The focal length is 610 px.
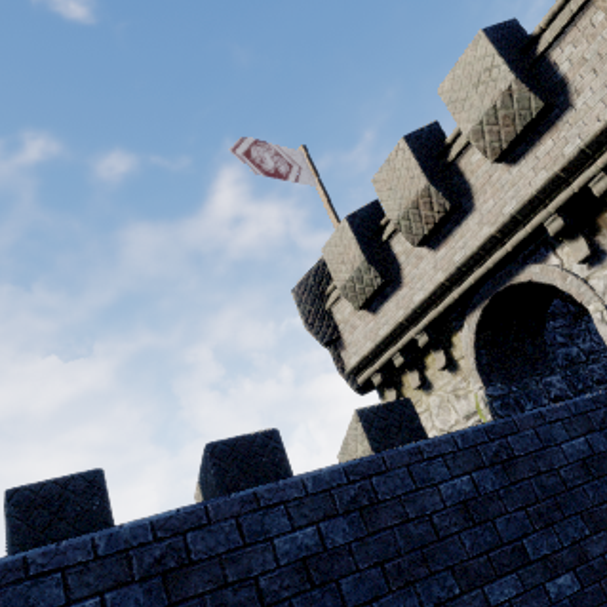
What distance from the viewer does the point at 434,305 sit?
12.7 metres

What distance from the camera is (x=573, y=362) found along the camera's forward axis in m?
16.2

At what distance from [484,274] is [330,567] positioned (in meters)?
7.42

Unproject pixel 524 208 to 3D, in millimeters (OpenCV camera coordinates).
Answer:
(3721, -1630, 10389)

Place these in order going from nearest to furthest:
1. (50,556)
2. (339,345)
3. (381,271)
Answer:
(50,556)
(381,271)
(339,345)

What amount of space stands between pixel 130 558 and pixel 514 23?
10.5 m

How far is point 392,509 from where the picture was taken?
588 cm

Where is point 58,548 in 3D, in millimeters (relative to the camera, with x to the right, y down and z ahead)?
(-1841, 1826, 4570)

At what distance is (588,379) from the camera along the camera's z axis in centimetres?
1609

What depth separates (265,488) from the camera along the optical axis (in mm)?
5490

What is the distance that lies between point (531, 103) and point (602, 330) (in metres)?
3.74

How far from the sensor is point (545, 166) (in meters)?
9.96

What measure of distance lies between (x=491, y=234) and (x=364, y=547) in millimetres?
7012

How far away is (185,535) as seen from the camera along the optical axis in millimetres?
4992

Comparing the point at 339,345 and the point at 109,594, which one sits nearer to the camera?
the point at 109,594

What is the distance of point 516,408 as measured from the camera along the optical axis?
1226 centimetres

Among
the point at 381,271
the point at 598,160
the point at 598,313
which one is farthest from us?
the point at 381,271

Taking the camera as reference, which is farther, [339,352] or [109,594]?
[339,352]

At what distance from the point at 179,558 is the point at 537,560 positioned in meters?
3.60

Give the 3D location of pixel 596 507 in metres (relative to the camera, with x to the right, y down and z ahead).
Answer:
(3.21, 2.22, 6.92)

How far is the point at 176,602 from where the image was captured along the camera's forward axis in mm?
4715

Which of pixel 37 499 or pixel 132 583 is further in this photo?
pixel 37 499

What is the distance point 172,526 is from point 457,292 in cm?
837
